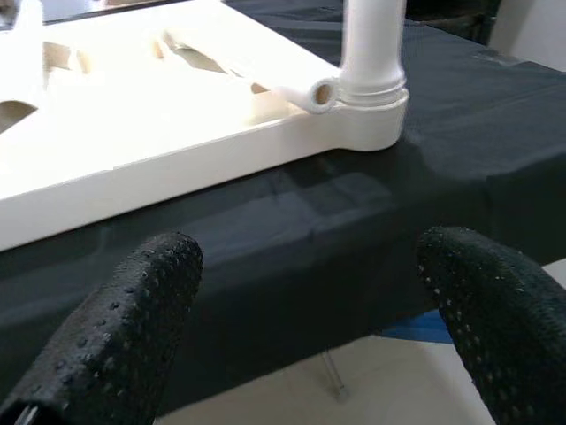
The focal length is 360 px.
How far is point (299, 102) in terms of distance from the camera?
236 mm

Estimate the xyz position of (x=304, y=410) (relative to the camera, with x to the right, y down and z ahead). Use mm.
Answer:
(49, 451, 785)

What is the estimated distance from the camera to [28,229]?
224 millimetres

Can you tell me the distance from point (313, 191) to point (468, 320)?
0.168 m

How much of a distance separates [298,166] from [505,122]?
176 mm

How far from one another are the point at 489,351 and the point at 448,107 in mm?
290

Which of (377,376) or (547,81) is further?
(377,376)

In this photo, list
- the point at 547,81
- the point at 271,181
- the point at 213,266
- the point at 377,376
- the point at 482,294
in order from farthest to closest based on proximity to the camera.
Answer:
the point at 377,376 → the point at 547,81 → the point at 271,181 → the point at 213,266 → the point at 482,294

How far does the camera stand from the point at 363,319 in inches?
9.79

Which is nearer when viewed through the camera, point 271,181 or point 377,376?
point 271,181

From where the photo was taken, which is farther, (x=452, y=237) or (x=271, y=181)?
(x=271, y=181)

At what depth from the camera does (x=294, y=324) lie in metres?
0.235

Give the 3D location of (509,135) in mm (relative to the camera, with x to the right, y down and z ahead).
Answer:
(174, -57, 269)

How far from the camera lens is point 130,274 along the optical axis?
70mm

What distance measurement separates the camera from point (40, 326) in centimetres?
19.5

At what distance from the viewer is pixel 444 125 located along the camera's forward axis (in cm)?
28.7

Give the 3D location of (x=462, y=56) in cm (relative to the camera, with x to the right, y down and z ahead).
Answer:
(21.4, -18.1, 41.7)

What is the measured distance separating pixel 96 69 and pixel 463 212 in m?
0.434

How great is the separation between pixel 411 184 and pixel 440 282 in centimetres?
15.6

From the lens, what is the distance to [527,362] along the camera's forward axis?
2.39 inches

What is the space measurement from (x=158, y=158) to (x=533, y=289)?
221mm

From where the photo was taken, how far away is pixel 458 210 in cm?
22.8

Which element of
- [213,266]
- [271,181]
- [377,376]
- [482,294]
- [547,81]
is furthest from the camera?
[377,376]
